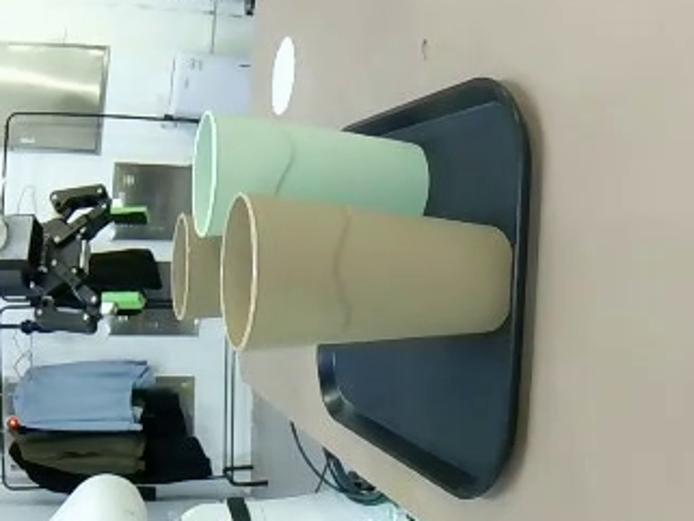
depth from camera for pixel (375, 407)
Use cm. 63.2
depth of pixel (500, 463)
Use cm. 43.7
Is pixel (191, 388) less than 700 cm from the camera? Yep
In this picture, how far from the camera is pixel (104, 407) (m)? 3.930
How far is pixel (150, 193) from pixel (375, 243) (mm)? 3922
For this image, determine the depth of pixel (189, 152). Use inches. 166.7
